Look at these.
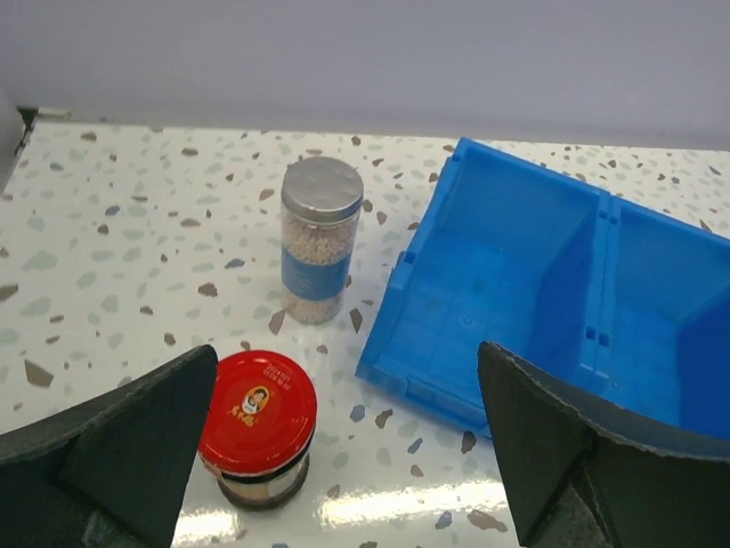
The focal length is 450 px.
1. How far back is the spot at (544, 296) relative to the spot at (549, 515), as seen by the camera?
0.353 metres
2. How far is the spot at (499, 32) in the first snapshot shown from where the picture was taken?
0.533 metres
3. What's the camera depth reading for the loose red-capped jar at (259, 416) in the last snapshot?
0.226 metres
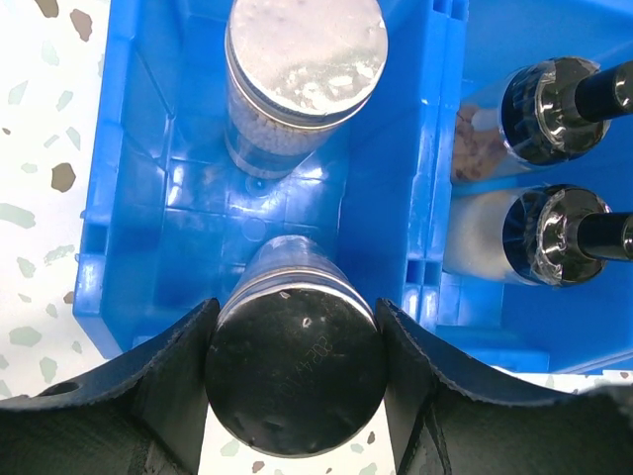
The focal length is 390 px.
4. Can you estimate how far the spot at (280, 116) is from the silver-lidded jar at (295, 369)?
0.087 metres
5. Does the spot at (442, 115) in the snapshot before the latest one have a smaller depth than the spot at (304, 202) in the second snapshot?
no
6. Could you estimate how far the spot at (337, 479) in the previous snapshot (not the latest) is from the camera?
0.338 metres
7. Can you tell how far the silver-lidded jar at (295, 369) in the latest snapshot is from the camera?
0.103 metres
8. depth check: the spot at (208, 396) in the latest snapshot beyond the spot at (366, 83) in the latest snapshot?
no
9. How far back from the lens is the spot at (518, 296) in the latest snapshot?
0.310 metres
